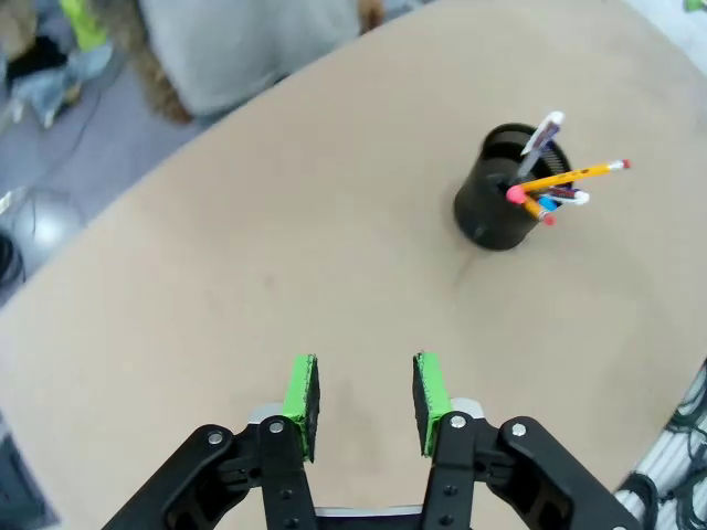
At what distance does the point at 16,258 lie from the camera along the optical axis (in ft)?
4.097

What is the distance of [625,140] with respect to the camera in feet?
1.376

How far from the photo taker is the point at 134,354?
344 millimetres

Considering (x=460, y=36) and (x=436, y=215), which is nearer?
(x=436, y=215)

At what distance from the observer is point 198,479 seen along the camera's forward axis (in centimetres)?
8.8

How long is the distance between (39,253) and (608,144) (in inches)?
70.94

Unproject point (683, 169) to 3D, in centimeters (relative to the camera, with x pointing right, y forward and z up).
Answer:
(46.4, 41.3, 14.3)

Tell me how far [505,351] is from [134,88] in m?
1.848

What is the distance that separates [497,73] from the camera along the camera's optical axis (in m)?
0.440

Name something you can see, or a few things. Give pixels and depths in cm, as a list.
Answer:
- pens (540,139): 27.4 cm
- pen holder (503,203): 29.8 cm

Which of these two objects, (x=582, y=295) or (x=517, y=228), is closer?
(x=517, y=228)

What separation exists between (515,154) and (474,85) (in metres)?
0.173

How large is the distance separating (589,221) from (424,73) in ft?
0.843

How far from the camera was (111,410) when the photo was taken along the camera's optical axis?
0.329 meters

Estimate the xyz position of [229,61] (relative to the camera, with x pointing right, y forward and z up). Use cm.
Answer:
(-18.1, 51.0, 30.5)

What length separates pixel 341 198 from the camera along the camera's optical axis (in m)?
0.389

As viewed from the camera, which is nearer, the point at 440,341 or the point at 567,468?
the point at 567,468

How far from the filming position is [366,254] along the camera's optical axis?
1.226 feet
